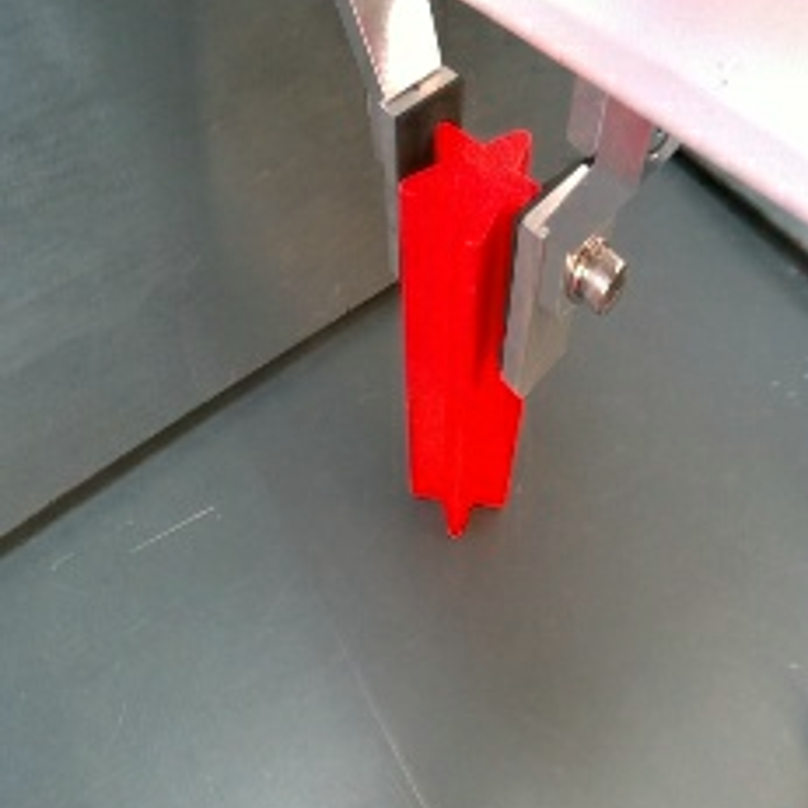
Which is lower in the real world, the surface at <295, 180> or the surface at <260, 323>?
The surface at <260, 323>.
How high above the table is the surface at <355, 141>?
0.043 metres.
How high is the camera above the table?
0.179 metres.
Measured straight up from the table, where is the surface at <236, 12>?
0.079 metres.
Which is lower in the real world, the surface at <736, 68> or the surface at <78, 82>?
The surface at <78, 82>.
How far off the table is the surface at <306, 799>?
0.000 metres.
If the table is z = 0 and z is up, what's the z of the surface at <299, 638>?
0.000 metres.
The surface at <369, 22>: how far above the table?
0.118 metres.
